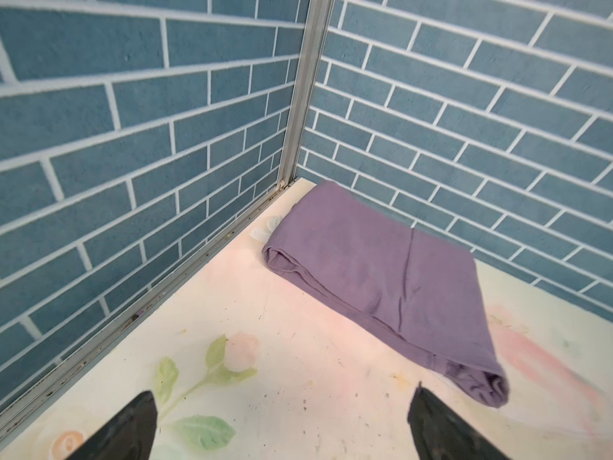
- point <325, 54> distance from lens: 19.7 in
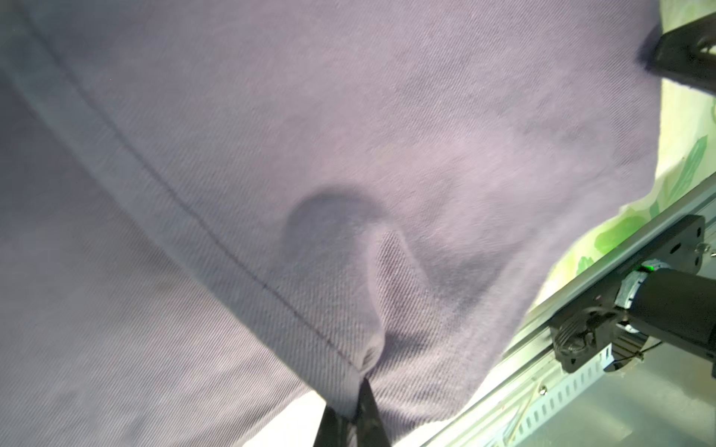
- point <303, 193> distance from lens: 4.7 in
